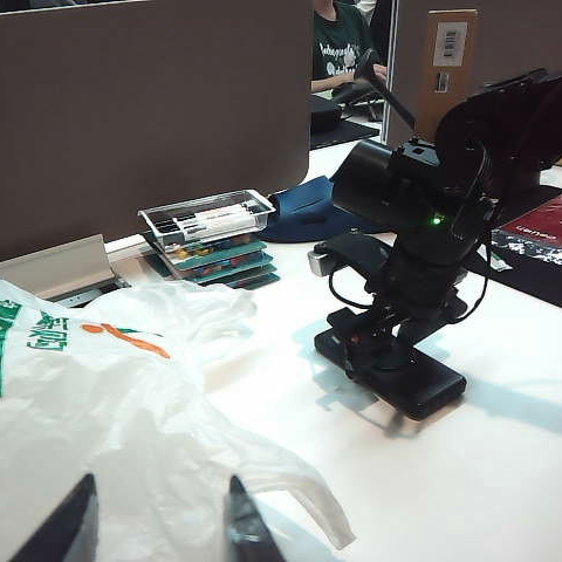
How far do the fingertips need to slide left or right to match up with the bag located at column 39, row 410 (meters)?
For the bag located at column 39, row 410: 0.101 meters to the left.
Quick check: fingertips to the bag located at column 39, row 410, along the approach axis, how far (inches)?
Around 7.4 inches to go.
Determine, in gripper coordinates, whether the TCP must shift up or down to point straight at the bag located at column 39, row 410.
In gripper coordinates, the vertical direction toward the bag located at column 39, row 410 is down.
